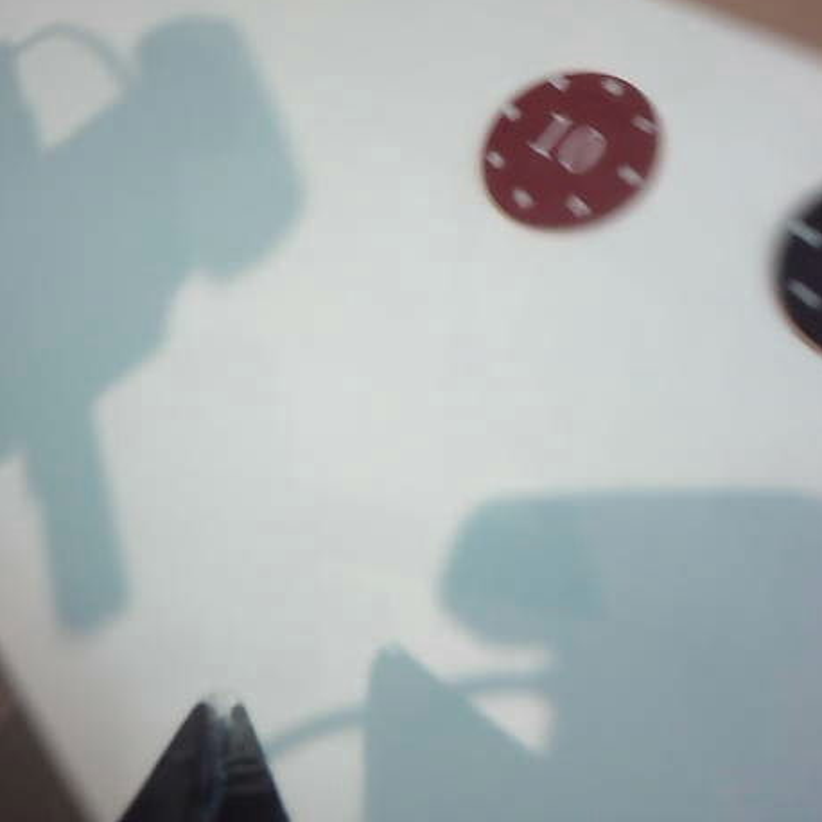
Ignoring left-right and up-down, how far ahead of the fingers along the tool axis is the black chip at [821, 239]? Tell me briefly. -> Around 9.2cm forward.
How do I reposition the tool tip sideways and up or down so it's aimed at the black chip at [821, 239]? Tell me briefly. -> 11.0cm to the right and 2.3cm up in the tool frame.
